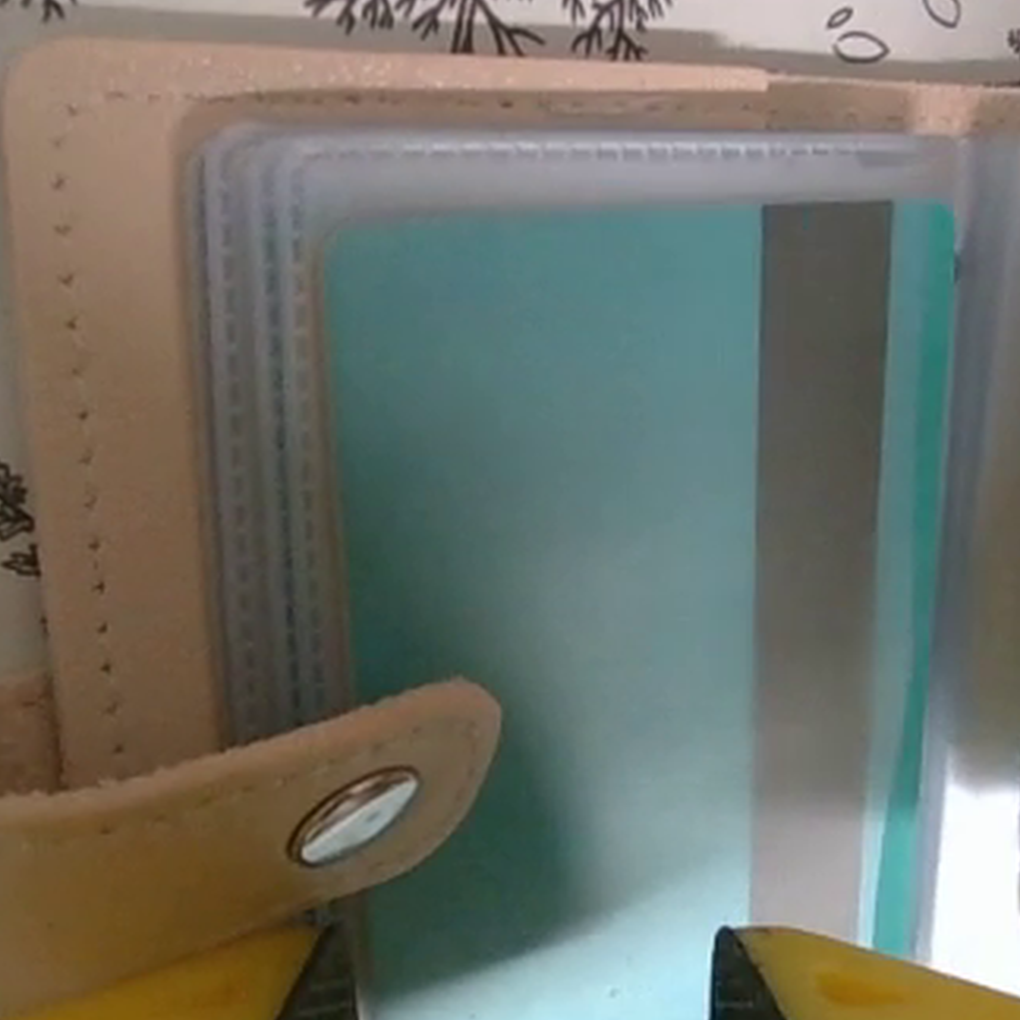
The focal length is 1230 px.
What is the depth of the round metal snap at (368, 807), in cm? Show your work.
Real span ≈ 1.0 cm
Endpoints: (293, 858), (416, 776)
Span in pixels = √((416 − 293)² + (858 − 776)²) = 148 px
Distance from the camera = focal length × real span / span in pixels = 1230 × 1.0 / 148 = 8.3 cm
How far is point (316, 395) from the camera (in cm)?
8.4
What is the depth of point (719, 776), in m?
0.11
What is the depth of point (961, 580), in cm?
12.0
